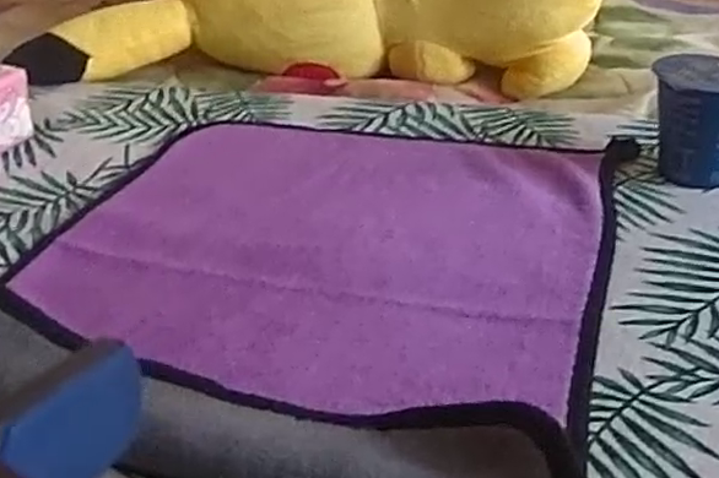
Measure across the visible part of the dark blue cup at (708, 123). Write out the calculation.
Actual size ≈ 8.3 cm
Opposite edges: (708, 54), (708, 188)
Apparent size = 188 − 54 = 134 px
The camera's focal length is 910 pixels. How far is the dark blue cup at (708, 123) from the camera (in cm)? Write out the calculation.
Depth = focal length × actual size / apparent size = 910 × 8.3 / 134 = 56.4 cm
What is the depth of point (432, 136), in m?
0.60
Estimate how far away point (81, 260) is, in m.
0.44
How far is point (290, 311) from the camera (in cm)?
40.7
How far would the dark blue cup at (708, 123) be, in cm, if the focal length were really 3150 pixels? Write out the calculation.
Depth = focal length × actual size / apparent size = 3150 × 8.3 / 134 = 195.1 cm
